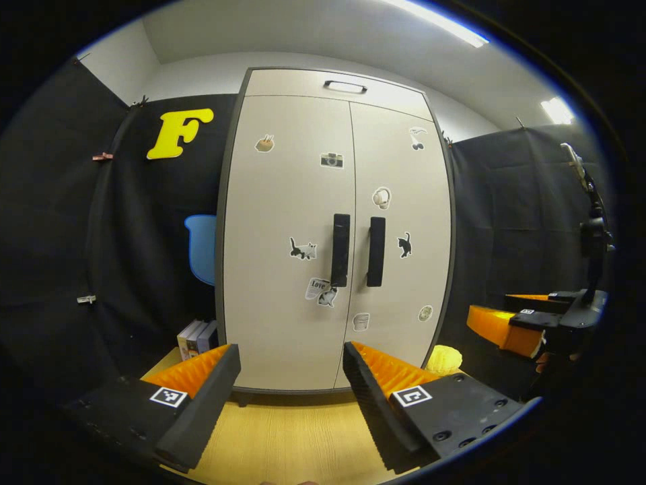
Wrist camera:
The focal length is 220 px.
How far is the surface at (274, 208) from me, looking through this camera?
39.8 centimetres
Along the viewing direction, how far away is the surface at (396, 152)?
43.8 centimetres
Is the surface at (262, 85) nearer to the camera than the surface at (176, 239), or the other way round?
The surface at (262, 85)
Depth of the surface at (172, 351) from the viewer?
65.7 centimetres
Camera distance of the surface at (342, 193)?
42.0 centimetres
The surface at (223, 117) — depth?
73.8 centimetres
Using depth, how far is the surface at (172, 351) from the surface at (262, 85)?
116.2 centimetres
